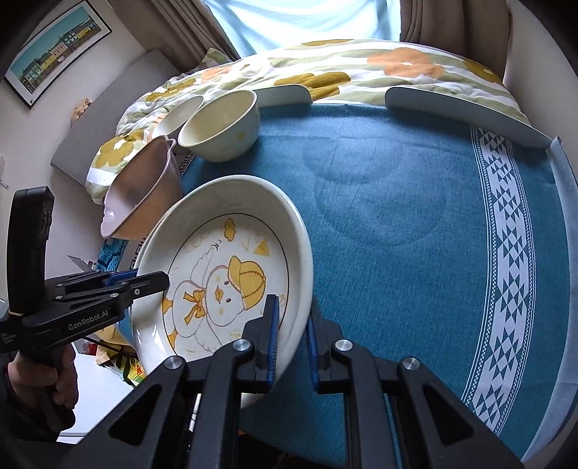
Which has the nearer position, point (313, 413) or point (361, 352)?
point (361, 352)

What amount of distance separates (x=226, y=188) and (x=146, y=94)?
1413 millimetres

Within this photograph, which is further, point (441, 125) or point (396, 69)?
point (396, 69)

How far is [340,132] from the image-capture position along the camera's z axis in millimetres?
231

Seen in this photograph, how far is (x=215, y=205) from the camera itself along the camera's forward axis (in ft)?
0.566

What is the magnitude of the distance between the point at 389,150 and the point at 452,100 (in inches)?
4.69

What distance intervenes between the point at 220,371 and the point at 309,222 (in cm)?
15.7

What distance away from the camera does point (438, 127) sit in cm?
19.2

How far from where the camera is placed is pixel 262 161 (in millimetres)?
251

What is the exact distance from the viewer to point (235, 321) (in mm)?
139

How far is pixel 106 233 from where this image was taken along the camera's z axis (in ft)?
0.702

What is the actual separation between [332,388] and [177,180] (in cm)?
27.9

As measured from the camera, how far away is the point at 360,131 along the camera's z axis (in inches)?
8.76

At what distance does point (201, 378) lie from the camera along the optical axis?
65mm

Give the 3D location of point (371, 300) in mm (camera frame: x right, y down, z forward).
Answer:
(62, 42, 159)

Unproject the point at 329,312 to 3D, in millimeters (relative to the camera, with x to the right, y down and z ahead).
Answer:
(30, 52, 165)

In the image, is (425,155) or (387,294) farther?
(425,155)
